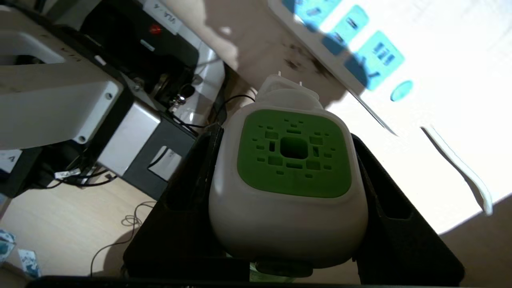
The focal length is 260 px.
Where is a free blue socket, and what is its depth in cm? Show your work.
Position in the image: (337, 40)
Edge pixels: (338, 23), (353, 37)
Apparent size = √((353 - 338)² + (37 - 23)²) = 21 px
Actual size ≈ 1.6 cm
Depth = focal length · actual size / apparent size = 260 · 1.6 / 21 = 19.8 cm
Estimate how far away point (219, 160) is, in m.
0.086
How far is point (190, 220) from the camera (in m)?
0.073
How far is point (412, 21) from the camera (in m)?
0.192
